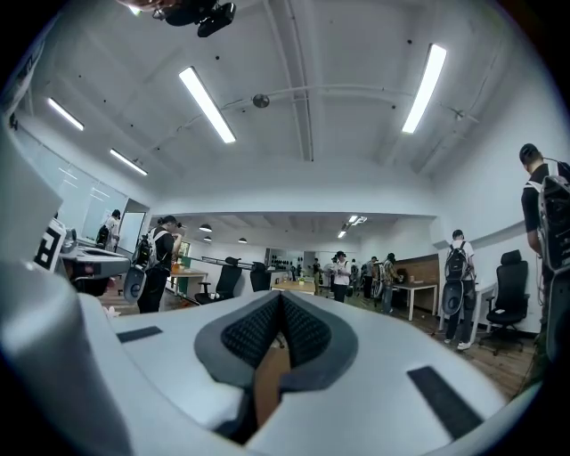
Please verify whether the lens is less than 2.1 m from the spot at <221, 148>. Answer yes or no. No
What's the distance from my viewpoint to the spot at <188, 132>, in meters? 2.34 m
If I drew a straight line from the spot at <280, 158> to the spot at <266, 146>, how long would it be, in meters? 0.43 m
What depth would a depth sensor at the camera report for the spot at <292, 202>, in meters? 2.60 m
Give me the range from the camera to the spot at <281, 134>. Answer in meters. 2.39 m
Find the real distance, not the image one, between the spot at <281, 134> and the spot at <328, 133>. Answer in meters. 0.90 m
